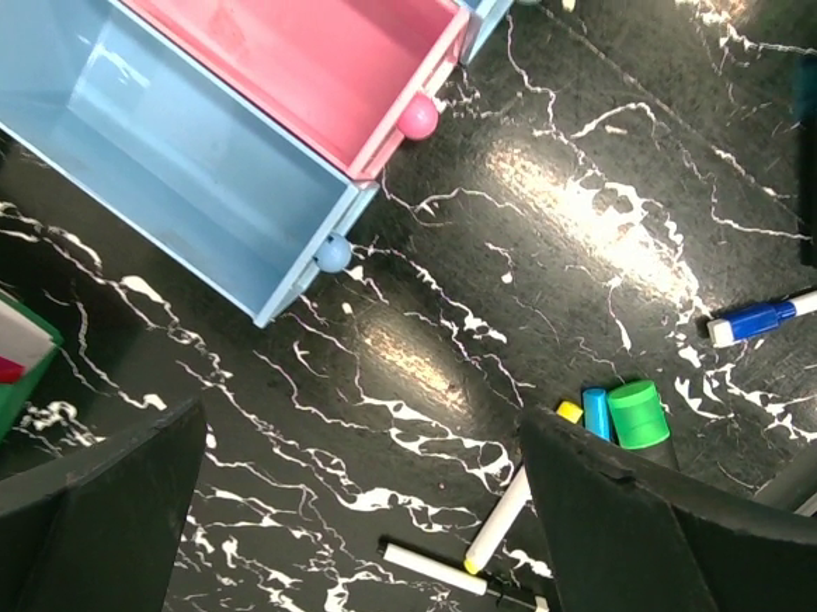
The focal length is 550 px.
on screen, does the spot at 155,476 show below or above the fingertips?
below

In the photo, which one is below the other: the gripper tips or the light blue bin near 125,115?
the gripper tips

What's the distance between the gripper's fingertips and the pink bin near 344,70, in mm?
around 202 mm

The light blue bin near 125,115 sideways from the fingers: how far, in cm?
left 13.2 cm

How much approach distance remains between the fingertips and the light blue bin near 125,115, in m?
around 0.202 m

